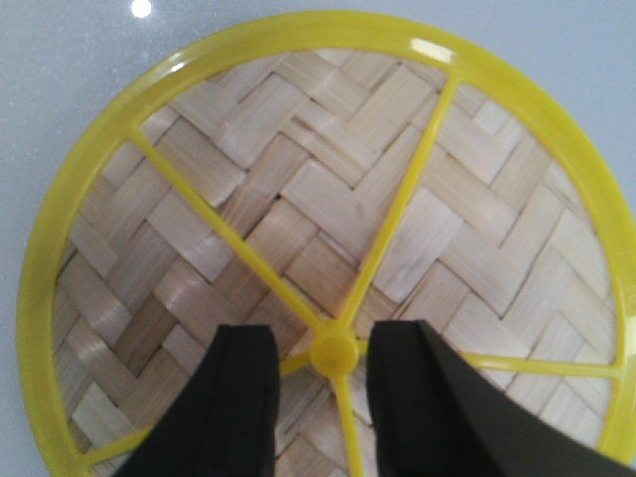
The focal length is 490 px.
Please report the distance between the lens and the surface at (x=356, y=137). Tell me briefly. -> In camera coordinates, the surface at (x=356, y=137) has a depth of 162 millimetres.
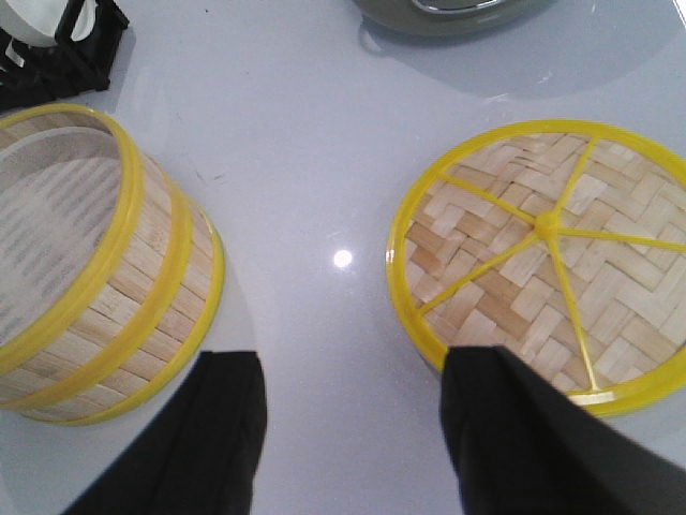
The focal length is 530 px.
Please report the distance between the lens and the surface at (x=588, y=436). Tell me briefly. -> In camera coordinates, the surface at (x=588, y=436) has a depth of 76 millimetres.
